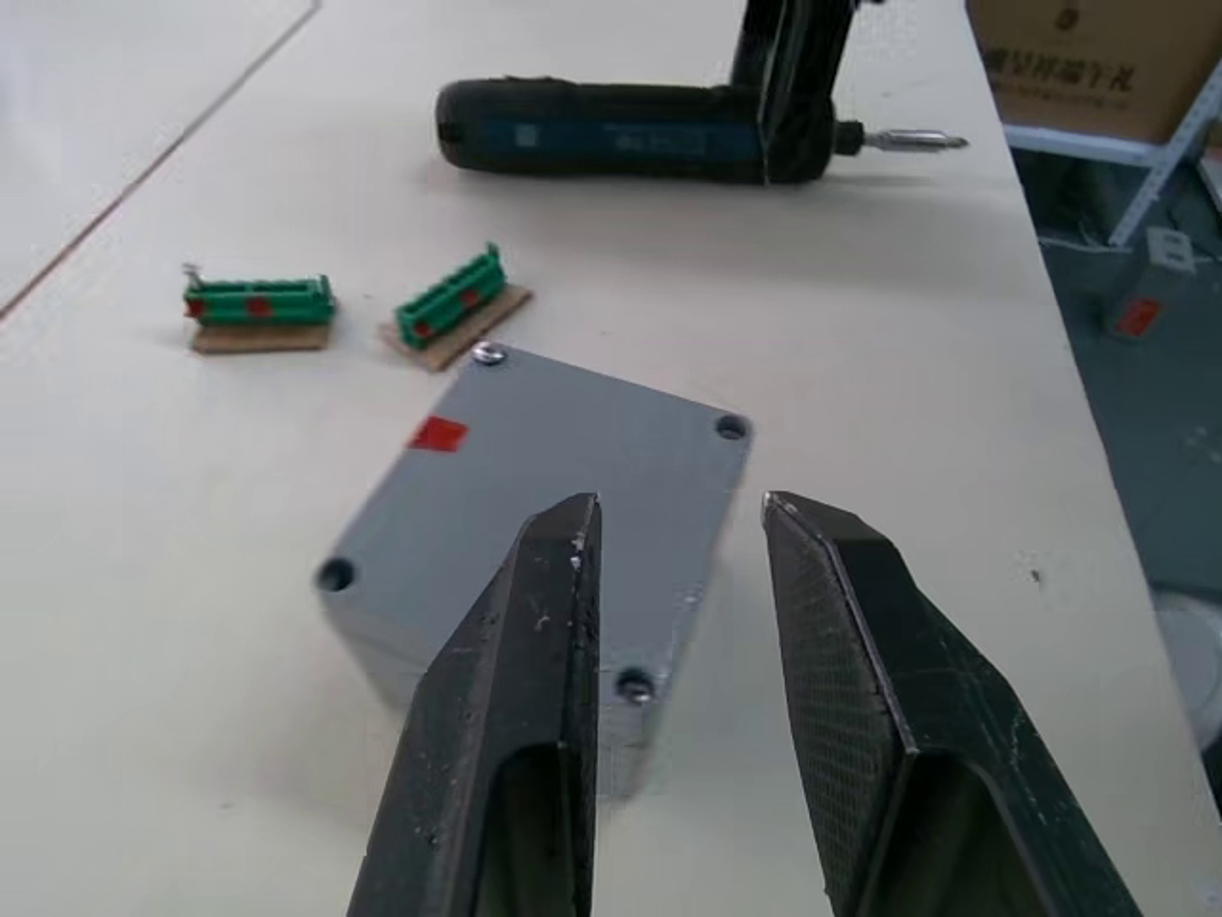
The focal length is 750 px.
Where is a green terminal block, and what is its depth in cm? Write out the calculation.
Location: (478, 281)
Opposite edges: (400, 335), (498, 266)
Size in pixels = sqrt((498 - 400)^2 + (335 - 266)^2) = 120 px
True size: about 4.3 cm
Distance = focal length * true size / size in pixels = 750 * 4.3 / 120 = 26.9 cm
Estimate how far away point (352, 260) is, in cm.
28.5
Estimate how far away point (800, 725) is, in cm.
8.2
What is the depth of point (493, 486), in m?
0.16
